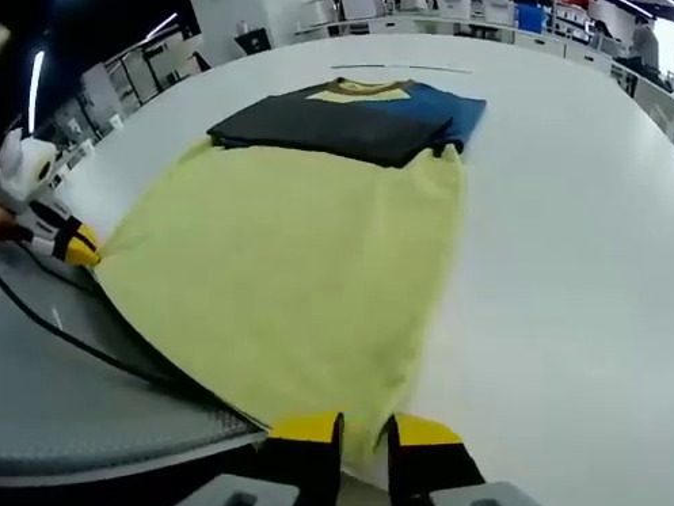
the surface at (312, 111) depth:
32.5 cm
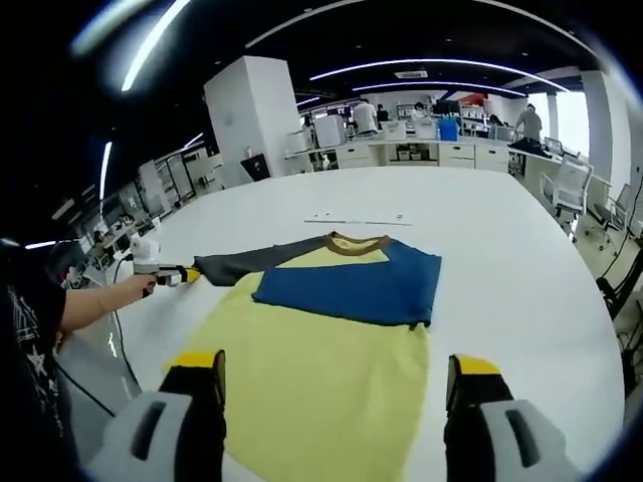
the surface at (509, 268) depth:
27.9 cm
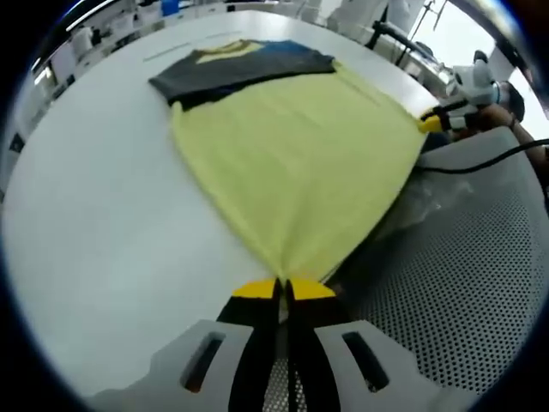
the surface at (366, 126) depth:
21.2 cm
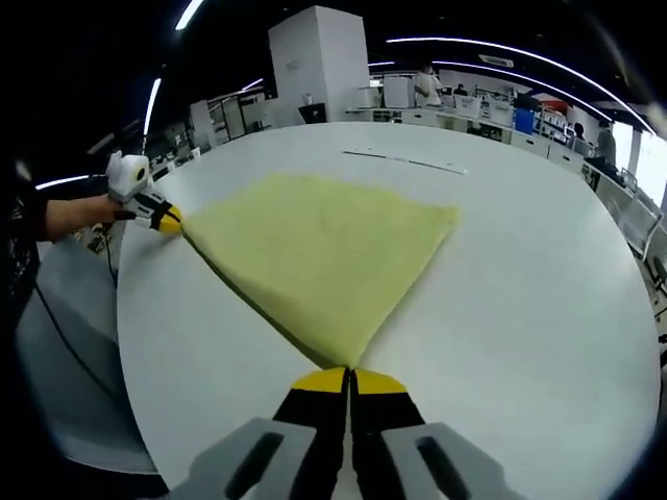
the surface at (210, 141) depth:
425.4 cm
